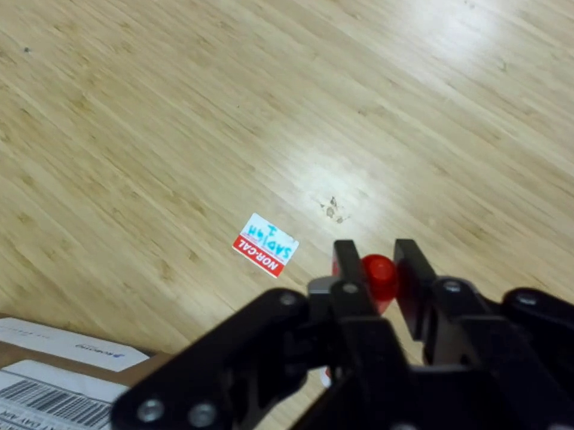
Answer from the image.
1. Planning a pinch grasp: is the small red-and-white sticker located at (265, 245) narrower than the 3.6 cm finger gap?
no
